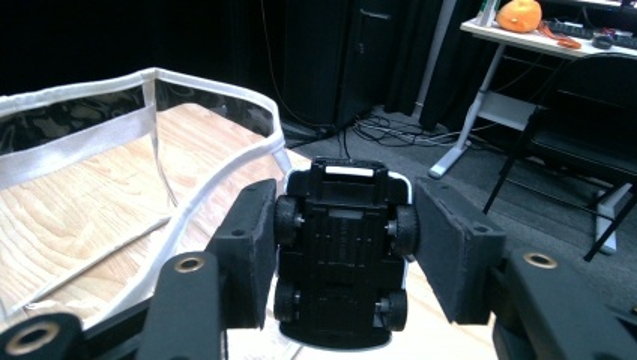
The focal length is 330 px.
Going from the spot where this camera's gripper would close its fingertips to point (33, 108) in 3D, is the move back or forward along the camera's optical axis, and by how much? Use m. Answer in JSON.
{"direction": "forward", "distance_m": 0.145}

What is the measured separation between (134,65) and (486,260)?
1.654 m

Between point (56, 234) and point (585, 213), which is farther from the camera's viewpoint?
point (585, 213)

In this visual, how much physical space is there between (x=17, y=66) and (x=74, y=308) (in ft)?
4.065

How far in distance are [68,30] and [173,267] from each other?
1.529m

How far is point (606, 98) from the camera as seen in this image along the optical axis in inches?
42.06

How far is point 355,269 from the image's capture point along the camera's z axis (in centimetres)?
9.8

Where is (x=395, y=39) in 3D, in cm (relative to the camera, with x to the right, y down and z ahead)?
(46.9, -84.6, 196.2)

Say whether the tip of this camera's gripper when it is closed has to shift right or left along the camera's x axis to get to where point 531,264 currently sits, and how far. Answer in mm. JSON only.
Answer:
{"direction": "right", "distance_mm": 33}

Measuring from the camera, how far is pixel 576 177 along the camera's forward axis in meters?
1.824

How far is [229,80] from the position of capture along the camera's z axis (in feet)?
5.505

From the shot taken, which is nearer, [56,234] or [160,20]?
[56,234]

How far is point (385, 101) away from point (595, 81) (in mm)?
1297

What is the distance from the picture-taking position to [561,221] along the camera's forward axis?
5.003 feet

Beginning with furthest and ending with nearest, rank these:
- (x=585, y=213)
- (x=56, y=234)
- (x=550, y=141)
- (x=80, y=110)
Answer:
(x=585, y=213), (x=550, y=141), (x=56, y=234), (x=80, y=110)

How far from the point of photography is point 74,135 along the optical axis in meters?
0.295

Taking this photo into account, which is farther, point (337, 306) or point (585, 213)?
point (585, 213)

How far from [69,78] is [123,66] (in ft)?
0.672

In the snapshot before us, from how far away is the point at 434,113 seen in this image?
2.044 metres

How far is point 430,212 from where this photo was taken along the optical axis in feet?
0.288

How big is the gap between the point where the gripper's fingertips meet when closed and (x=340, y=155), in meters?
1.689

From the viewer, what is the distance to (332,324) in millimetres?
103

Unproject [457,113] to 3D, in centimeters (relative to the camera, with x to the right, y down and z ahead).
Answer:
(86.7, -41.4, 202.5)

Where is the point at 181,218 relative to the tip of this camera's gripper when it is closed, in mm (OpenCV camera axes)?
(-79, 13, 54)

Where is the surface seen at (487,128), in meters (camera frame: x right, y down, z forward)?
(1.023, -0.311, 1.963)

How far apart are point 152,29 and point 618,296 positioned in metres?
2.126

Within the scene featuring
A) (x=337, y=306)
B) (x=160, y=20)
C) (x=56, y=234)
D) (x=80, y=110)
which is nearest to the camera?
(x=337, y=306)
